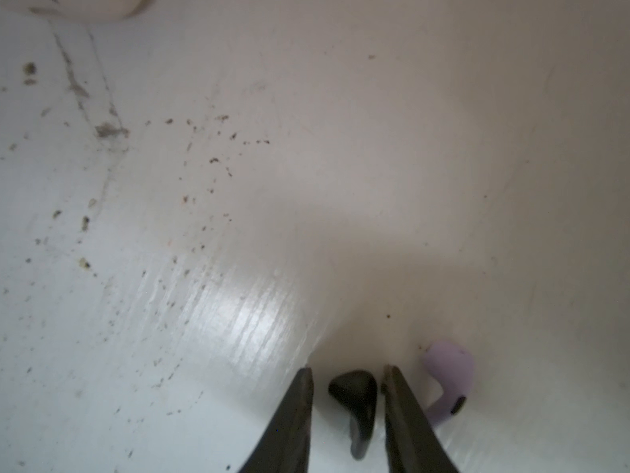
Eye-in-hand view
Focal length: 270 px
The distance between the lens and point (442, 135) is 8 cm.
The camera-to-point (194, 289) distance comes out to 10 cm.
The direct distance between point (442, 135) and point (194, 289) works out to 10 cm.
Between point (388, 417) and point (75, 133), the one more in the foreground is point (388, 417).
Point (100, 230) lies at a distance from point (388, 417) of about 11 cm.
